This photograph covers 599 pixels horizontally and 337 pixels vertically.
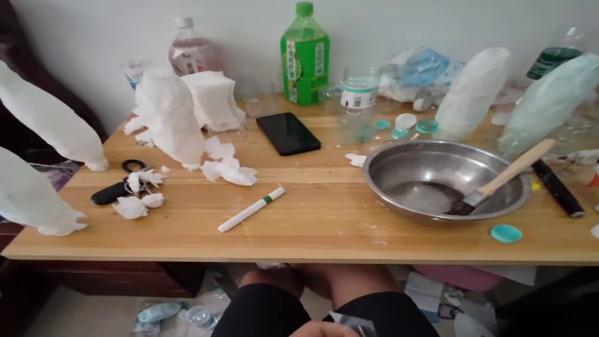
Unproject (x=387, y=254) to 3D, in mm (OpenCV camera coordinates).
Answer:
(109, 139, 362)

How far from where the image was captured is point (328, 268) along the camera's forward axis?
24.30 inches

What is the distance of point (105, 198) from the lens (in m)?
0.451

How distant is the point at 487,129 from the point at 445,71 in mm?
163

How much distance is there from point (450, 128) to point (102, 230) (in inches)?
21.37

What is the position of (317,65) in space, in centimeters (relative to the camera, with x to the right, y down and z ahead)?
(3.4, -24.9, 66.3)

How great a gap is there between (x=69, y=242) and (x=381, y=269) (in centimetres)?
51.9

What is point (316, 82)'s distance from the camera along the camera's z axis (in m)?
0.681

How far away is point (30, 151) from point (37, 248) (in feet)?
2.338

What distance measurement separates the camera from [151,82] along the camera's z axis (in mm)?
394

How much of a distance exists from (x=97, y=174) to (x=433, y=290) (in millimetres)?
1055

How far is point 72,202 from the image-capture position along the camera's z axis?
45.4 centimetres

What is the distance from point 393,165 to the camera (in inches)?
18.39

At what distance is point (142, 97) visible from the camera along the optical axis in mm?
405

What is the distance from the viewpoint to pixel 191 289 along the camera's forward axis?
35.47 inches

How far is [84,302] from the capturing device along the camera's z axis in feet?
3.141

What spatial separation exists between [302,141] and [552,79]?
0.490 meters

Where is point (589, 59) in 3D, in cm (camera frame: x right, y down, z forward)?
(34.7, -16.5, 43.1)
